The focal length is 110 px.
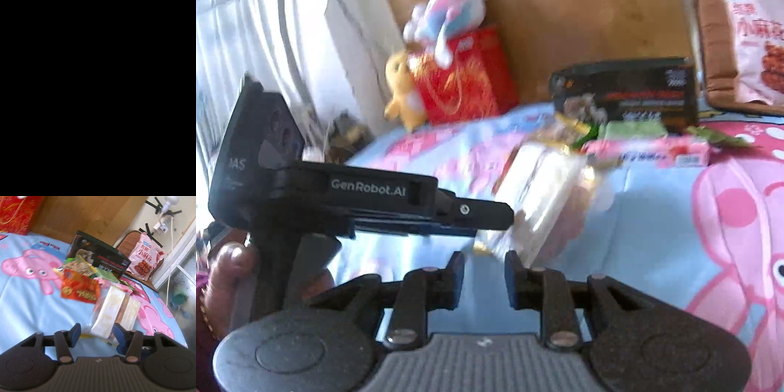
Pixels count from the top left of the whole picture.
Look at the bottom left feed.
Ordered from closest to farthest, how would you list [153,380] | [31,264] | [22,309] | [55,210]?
[153,380] → [22,309] → [31,264] → [55,210]

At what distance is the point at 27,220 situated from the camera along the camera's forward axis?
265 millimetres

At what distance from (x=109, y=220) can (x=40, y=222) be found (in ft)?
0.996

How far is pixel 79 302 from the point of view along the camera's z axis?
0.664 ft

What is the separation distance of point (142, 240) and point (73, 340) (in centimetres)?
52.9

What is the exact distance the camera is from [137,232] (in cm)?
49.3

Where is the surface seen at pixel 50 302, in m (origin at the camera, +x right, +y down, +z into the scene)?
(-0.075, 0.012, 0.167)

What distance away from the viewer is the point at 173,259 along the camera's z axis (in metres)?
0.620

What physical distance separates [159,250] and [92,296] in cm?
52.3

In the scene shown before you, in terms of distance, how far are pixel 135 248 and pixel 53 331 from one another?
0.517 m

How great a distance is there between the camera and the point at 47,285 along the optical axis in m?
0.188

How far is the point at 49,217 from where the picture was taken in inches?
14.16

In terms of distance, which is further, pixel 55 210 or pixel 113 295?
pixel 55 210

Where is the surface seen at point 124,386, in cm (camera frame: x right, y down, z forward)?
(1.2, 4.2, 3.7)

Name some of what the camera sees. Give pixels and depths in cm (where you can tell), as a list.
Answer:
- dark box (100, 258): 31.9 cm
- clear-wrapped cake packet (114, 310)
- blue cartoon blanket (13, 304): 12.4 cm
- red bag (11, 212)

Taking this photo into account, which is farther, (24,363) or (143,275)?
(143,275)

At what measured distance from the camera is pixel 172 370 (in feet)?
0.134

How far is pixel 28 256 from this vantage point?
216mm
